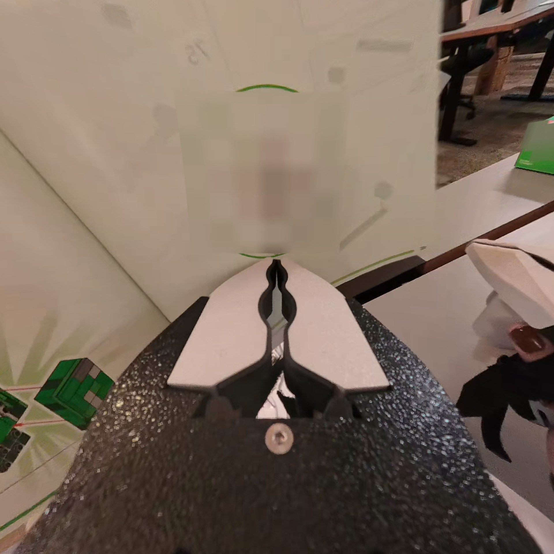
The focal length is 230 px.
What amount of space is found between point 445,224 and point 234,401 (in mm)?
510

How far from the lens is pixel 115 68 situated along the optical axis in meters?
0.086

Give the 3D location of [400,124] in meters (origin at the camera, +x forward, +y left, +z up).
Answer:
(0.116, -0.062, 0.076)

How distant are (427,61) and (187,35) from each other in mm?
105

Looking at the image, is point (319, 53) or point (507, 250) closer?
point (319, 53)

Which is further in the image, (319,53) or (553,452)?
(553,452)

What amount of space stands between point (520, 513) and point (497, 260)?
0.220 meters

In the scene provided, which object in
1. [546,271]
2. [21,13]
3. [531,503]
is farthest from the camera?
[531,503]

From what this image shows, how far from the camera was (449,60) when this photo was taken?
2073mm

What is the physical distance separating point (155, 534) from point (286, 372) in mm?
45

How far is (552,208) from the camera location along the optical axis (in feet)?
1.332

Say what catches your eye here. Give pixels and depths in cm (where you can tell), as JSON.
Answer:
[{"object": "printed green block model", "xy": [75, 392], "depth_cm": 11.3}, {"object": "Lego instruction booklet", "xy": [120, 150], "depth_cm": 9.5}, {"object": "green box", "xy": [536, 150]}]

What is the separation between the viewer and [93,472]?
1.87 inches

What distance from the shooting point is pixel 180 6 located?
0.083 meters

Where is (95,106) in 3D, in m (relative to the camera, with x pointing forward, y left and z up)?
(0.089, 0.069, 0.065)

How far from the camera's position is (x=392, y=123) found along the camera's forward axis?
0.115 m

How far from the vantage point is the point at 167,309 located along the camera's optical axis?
12.7 centimetres

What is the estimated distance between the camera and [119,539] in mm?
37
